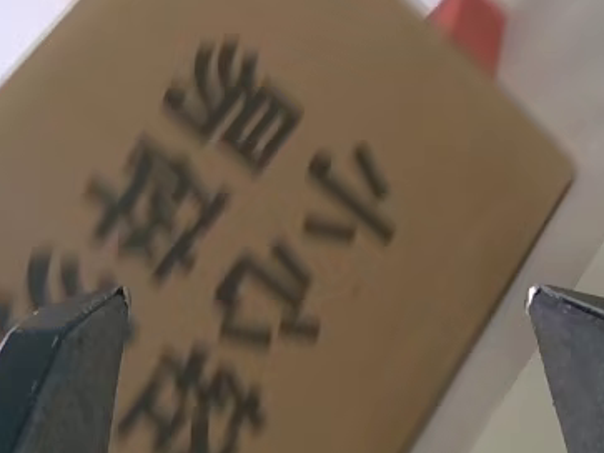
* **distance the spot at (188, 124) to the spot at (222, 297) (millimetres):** 64
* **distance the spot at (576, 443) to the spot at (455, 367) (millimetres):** 168
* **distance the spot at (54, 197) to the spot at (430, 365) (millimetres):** 152
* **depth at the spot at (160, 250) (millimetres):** 231
